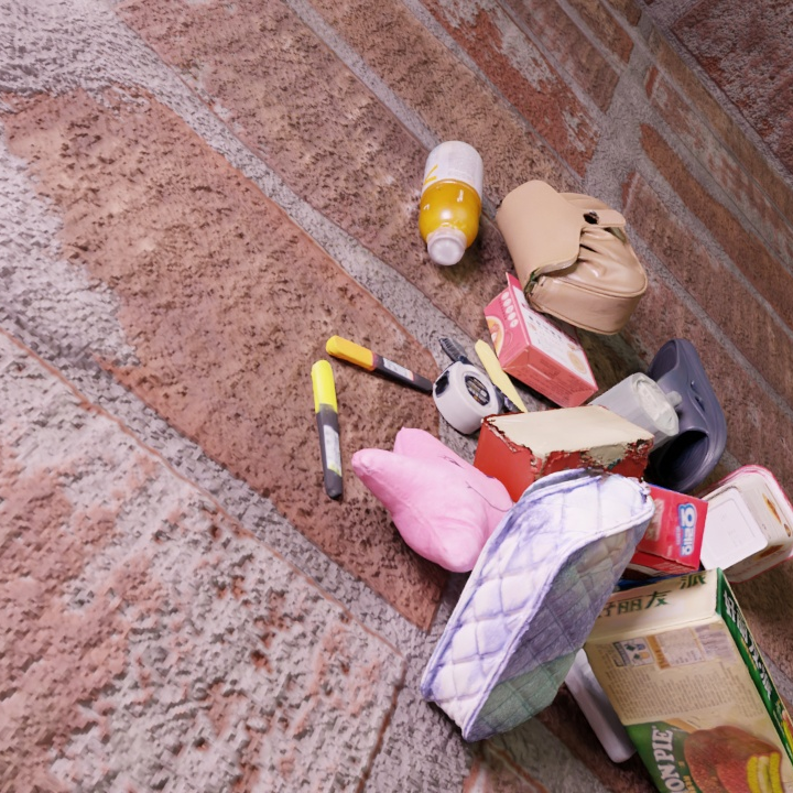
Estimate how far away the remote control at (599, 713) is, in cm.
86.6
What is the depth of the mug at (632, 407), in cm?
109.4
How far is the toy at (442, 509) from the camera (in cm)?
79.9
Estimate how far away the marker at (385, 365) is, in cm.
89.8
